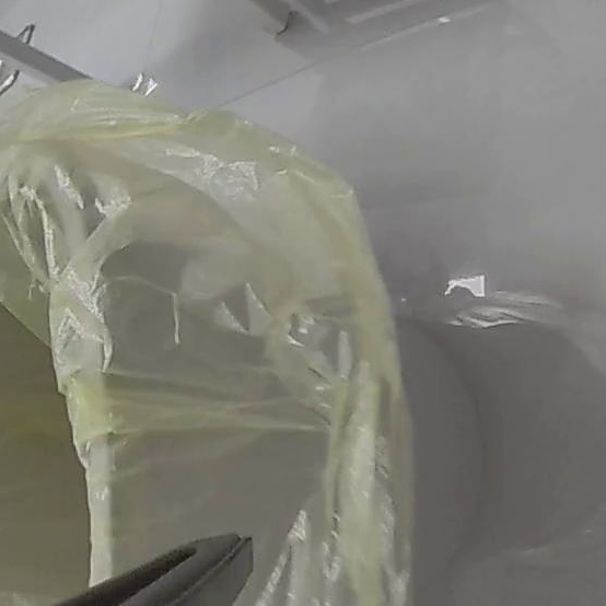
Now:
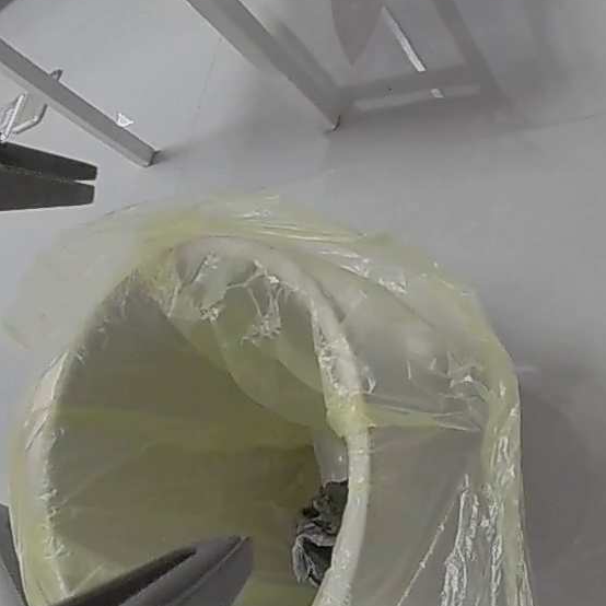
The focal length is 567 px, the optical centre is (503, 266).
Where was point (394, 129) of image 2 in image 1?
[351, 17]
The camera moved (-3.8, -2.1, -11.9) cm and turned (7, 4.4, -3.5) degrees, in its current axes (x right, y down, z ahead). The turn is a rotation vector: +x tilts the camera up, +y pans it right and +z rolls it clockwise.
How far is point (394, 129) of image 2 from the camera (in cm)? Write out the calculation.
In image 1: (351, 17)
Lens distortion: too large to triangulate
Depth ≈ 58.1 cm
